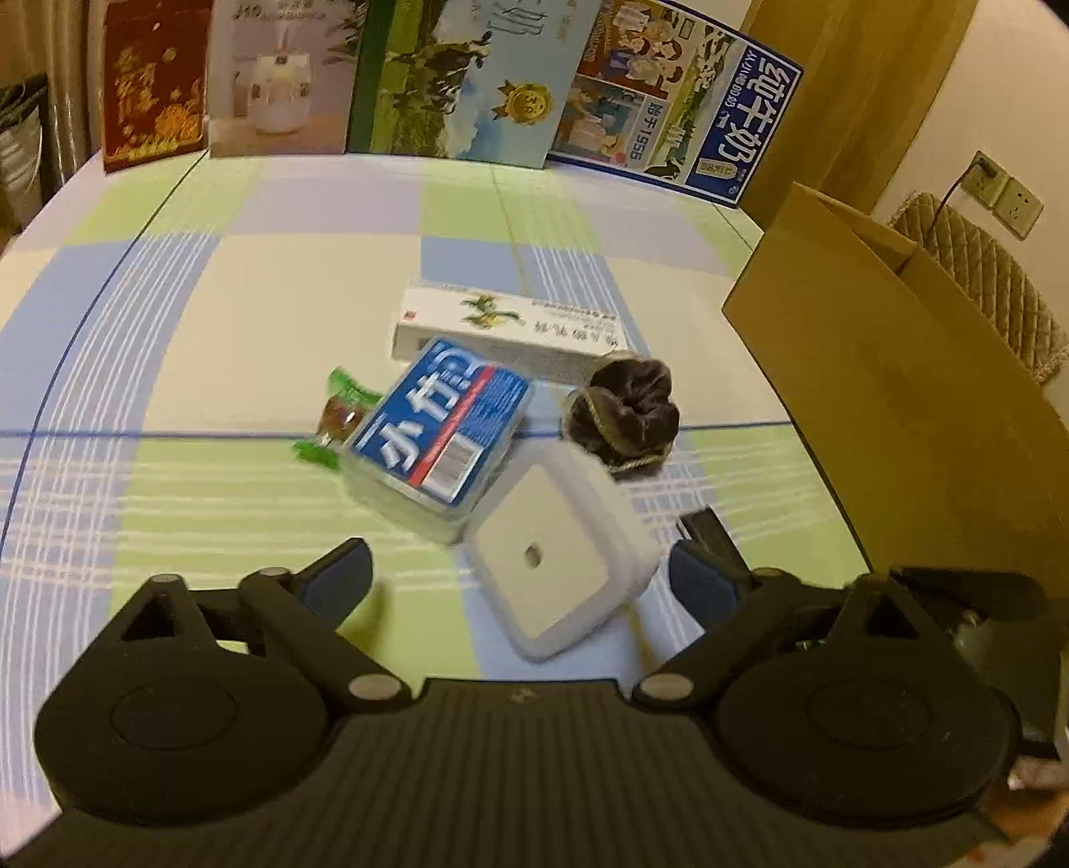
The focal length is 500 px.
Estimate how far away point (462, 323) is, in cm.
24.7
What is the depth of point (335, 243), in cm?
30.8
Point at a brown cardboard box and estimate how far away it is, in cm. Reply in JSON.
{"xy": [937, 444], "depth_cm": 20.4}
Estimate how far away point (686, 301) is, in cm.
37.8
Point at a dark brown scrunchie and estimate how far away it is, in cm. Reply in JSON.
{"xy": [625, 417], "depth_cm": 23.3}
